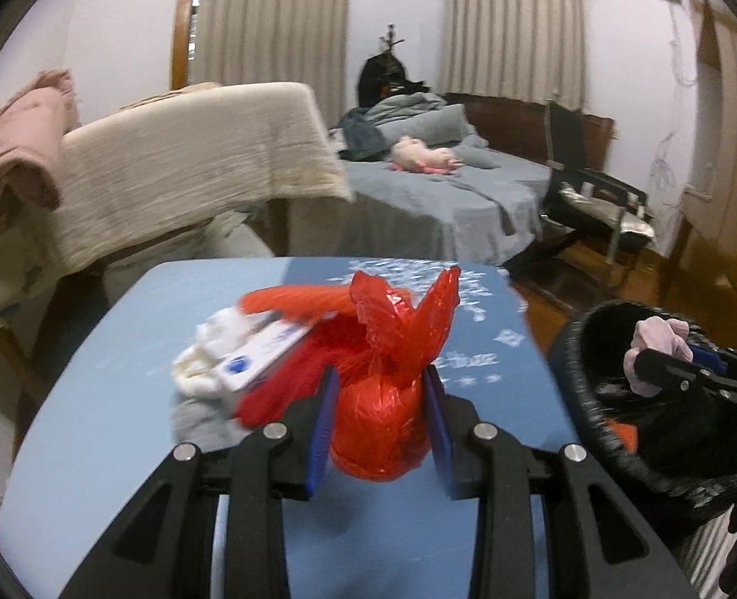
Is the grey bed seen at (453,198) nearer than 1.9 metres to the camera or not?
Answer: yes
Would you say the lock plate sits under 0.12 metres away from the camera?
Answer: I can't tell, because I don't see any lock plate.
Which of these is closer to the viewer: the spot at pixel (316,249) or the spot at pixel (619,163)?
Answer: Looks like the spot at pixel (316,249).
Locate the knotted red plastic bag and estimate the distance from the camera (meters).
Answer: (378,422), 0.101 metres
